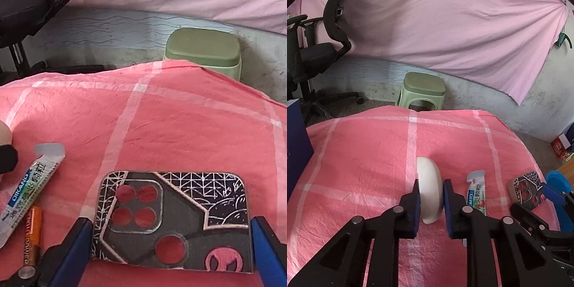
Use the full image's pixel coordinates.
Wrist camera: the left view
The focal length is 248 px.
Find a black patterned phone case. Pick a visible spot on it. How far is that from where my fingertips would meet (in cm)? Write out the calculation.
Where the fingertips would meet: at (170, 227), depth ≈ 12.9 cm
Black patterned phone case: at (172, 220), depth ≈ 11.1 cm
Ahead = object depth − fingertip depth = 11.1 − 12.9 = -1.8 cm
Right of the fingertips ≈ 0.1 cm
Down from the fingertips ≈ -0.8 cm
Total distance = √(ahead² + right² + down²) = √((-1.8)² + 0.1² + (-0.8)²) = 2.0 cm
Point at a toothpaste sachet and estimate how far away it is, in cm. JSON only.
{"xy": [28, 200], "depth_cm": 12.6}
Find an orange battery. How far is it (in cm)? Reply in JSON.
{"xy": [31, 236], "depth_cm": 11.3}
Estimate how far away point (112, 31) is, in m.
0.926
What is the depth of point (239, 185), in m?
0.120
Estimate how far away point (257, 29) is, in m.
0.759
